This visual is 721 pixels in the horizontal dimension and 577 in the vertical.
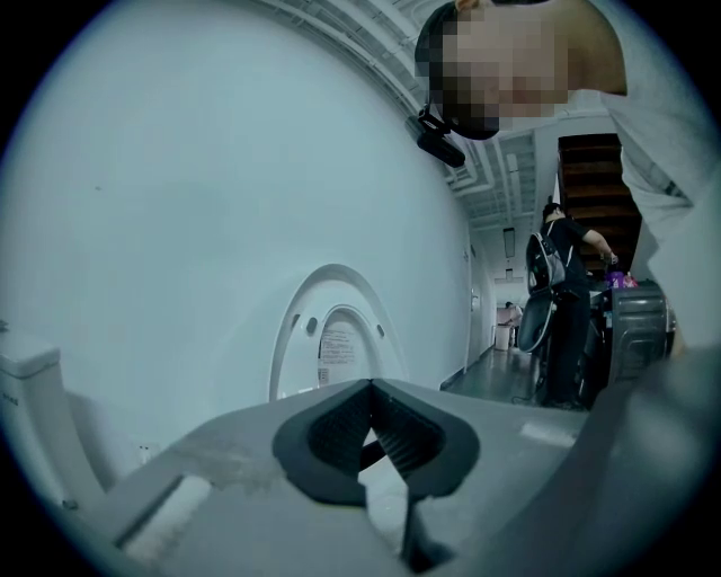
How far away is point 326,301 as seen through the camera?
1.384ft

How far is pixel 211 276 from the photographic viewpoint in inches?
11.74

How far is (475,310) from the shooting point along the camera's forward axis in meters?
2.342

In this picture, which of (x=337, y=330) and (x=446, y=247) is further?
(x=446, y=247)

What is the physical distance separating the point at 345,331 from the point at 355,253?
0.961 feet

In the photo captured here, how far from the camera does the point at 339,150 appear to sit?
578 millimetres

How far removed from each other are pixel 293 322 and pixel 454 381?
1.873 meters

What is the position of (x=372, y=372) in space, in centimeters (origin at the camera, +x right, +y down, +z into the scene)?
(2.1, 24.2, 48.3)

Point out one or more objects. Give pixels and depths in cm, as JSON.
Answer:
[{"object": "raised lid", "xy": [334, 338], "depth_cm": 45.2}]

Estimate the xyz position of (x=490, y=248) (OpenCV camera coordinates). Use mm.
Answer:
(2787, -980, 3218)

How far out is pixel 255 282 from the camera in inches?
14.52

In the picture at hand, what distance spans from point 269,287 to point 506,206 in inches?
120.83

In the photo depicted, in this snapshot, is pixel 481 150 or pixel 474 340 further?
pixel 474 340

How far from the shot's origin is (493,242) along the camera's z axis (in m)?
2.979

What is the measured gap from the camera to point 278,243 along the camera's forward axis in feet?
1.362

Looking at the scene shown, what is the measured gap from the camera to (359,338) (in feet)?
1.671

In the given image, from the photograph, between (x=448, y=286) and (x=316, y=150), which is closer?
(x=316, y=150)

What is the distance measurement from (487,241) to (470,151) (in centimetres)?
230.5
